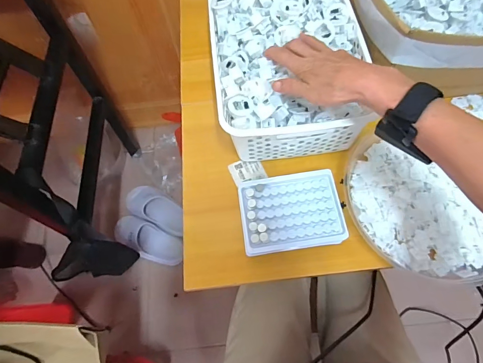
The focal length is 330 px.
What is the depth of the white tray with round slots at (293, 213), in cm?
45.9
